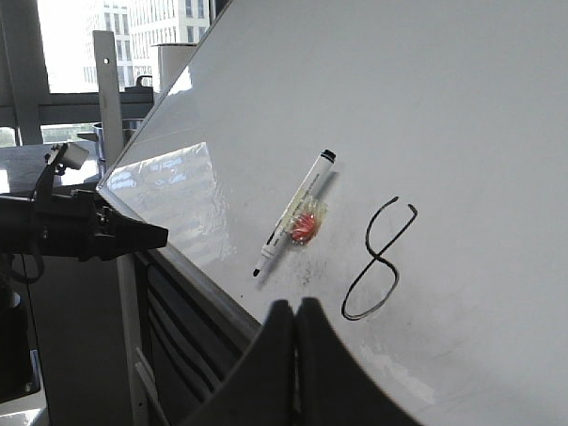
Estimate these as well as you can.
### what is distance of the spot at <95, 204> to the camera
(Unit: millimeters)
Around 495 millimeters.

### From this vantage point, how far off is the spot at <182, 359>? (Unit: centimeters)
I'd estimate 71.5 centimeters.

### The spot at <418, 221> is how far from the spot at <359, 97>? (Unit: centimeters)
Estimated: 18.3 centimeters.

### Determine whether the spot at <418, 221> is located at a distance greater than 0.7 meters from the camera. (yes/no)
No.

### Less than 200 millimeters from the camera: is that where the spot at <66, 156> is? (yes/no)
No.

